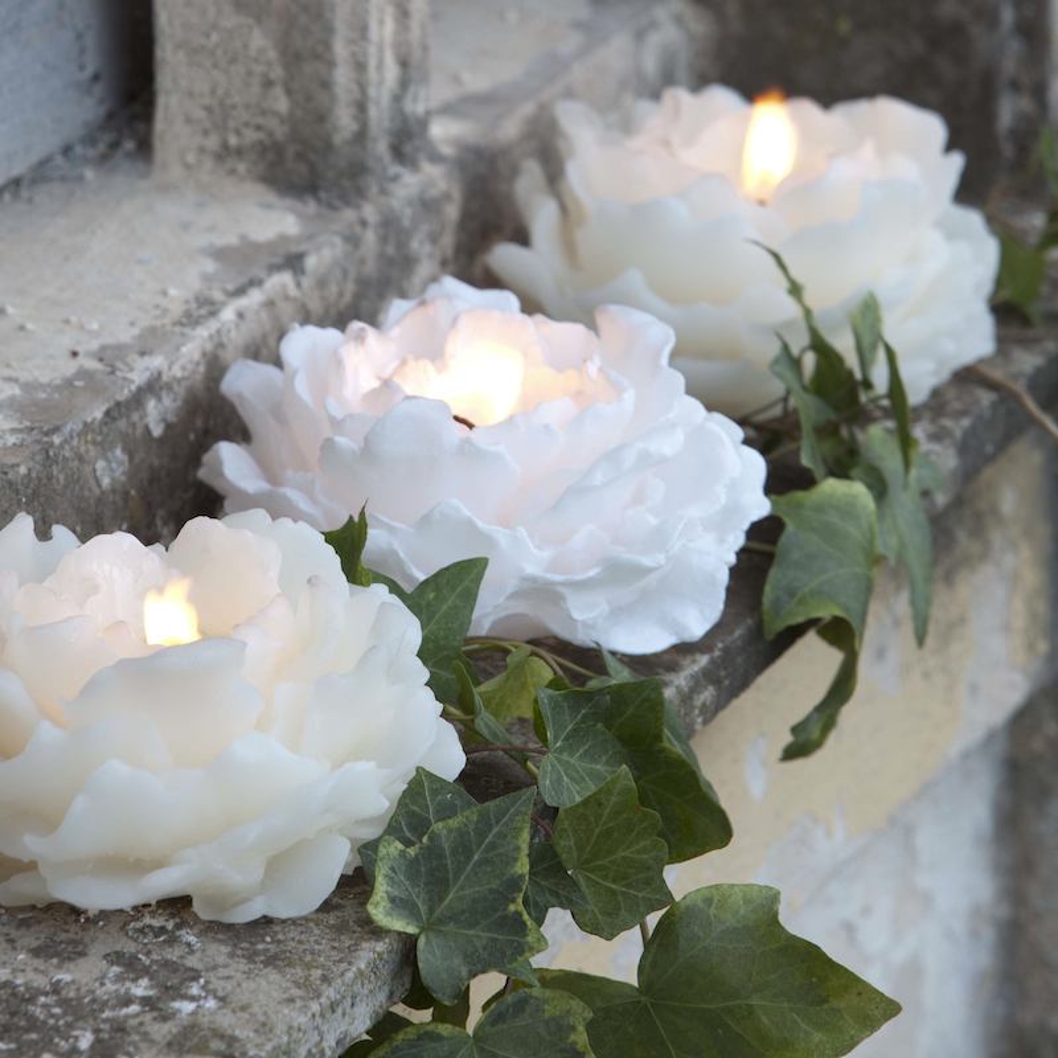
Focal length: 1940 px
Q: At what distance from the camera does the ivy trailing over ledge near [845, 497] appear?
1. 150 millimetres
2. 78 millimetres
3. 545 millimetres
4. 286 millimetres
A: 3. 545 millimetres
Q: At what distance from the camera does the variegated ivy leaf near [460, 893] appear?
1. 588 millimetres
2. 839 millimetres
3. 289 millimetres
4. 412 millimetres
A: 4. 412 millimetres
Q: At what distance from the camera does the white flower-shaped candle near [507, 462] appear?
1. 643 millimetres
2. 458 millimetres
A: 2. 458 millimetres
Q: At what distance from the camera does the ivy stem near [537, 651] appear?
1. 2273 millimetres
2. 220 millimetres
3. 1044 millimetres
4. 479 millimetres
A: 4. 479 millimetres
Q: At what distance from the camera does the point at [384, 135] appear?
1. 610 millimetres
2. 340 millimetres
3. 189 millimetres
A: 1. 610 millimetres
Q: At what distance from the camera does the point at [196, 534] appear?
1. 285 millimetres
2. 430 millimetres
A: 2. 430 millimetres
